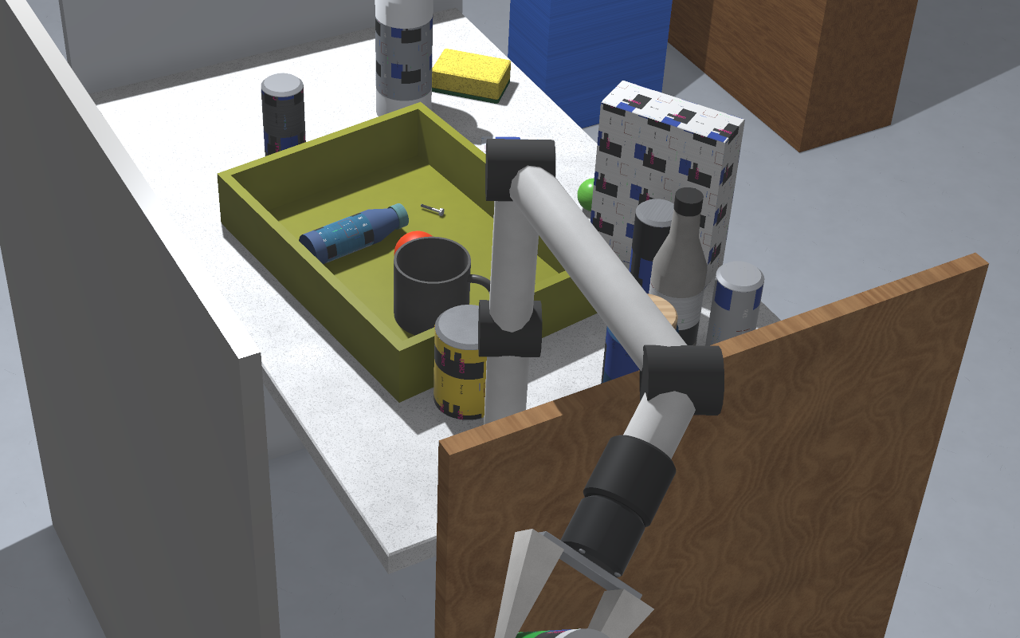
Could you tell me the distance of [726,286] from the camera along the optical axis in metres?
1.832

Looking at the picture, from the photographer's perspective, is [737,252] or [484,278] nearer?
[484,278]

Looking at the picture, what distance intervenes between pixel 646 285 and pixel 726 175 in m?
0.158

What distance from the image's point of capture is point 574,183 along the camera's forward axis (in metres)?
2.200

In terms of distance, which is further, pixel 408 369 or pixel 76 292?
pixel 76 292

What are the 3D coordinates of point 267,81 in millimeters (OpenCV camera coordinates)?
(-304, -297, 2109)

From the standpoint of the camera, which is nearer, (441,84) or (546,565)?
(546,565)

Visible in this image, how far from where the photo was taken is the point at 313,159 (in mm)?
2121

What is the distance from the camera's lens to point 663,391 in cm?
133.0

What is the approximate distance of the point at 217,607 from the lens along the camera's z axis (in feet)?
5.868

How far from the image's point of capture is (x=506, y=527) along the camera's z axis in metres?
1.518

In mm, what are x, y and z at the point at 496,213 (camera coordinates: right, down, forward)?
(-12, -97, 1546)

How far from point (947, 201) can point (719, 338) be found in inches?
74.29

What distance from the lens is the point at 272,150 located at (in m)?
2.146

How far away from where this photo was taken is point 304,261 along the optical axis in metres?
1.931

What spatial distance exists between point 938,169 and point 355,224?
2.020 meters

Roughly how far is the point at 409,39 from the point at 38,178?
1.690ft
